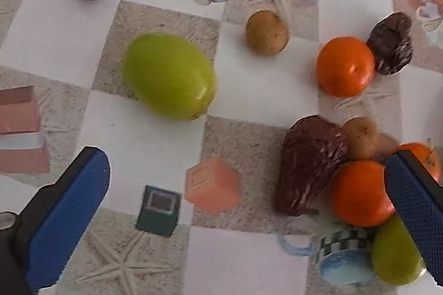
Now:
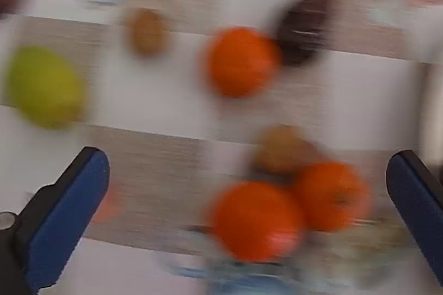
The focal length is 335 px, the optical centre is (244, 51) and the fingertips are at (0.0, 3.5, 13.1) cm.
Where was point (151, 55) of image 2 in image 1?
[266, 54]
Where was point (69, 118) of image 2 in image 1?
[203, 110]
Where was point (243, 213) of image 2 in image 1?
[354, 196]
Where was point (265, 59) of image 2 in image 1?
[373, 66]
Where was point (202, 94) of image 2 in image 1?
[313, 93]
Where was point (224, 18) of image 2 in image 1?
[321, 27]
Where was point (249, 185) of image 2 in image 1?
[358, 173]
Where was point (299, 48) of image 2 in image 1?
[399, 60]
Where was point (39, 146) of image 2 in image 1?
[158, 137]
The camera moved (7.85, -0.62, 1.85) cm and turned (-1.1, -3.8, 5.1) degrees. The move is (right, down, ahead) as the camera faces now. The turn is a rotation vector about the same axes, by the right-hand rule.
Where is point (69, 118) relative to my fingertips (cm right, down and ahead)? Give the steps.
In image 1: (203, 110)
Lens distortion: too large to triangulate
Depth by eye ≈ 14.6 cm
Right of the camera ≈ -8.6 cm
Down from the camera ≈ 3.3 cm
Offset = (right, down, depth) − fingertips = (-8.6, 3.3, 14.6) − (0.0, 3.5, 13.1) = (-8.6, -0.2, 1.5) cm
If I closed now, would that point be between the fingertips? no
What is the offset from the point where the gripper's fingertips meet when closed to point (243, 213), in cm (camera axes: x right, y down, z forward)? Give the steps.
In image 1: (354, 196)
Lens distortion: too large to triangulate
Depth by eye ≈ 12.7 cm
Right of the camera ≈ -0.1 cm
Down from the camera ≈ 6.7 cm
Offset = (right, down, depth) − fingertips = (-0.1, 6.7, 12.7) − (0.0, 3.5, 13.1) = (-0.1, 3.2, -0.4) cm
If I closed now, would that point be between the fingertips? no
